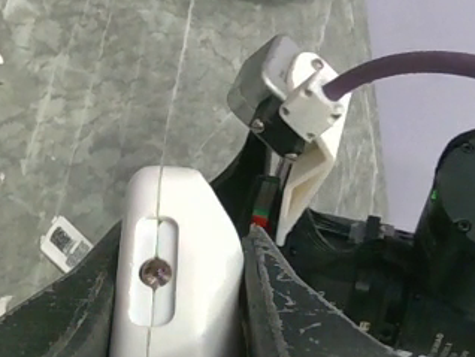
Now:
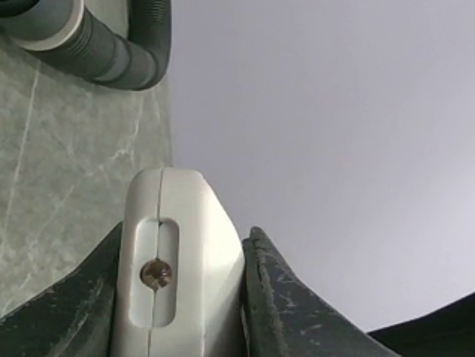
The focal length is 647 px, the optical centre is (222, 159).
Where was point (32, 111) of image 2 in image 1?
[189, 31]
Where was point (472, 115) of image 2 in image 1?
out of view
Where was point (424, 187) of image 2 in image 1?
out of view
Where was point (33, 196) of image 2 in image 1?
[195, 111]
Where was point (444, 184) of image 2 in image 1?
out of view
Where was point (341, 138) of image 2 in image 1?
out of view
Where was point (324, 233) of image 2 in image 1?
out of view
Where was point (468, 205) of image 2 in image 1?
out of view
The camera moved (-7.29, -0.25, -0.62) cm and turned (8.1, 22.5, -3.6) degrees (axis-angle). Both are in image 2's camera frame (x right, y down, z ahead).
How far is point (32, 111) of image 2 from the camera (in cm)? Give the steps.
Same point in image 1: (189, 31)
Lens distortion: small
Corrected for the turn = (189, 31) rotated by (-8.1, -22.5, 3.6) degrees = (-76, 107)
Disparity in x = -76 − 32 = -108 px
Pixels from centre = -76 − 222 = -298 px
Depth = (focal length × move right − pixels from centre × move ahead) ÷ disparity = (647 × (-7.29) − (-298) × (-0.62)) ÷ (-108) = (-4716.63 − 184.76) ÷ (-108) = -4901.39 ÷ (-108) = 45.4 cm
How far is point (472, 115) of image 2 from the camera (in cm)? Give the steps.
Same point in image 1: out of view, so can't triangulate
Depth ≈ 84.9 cm
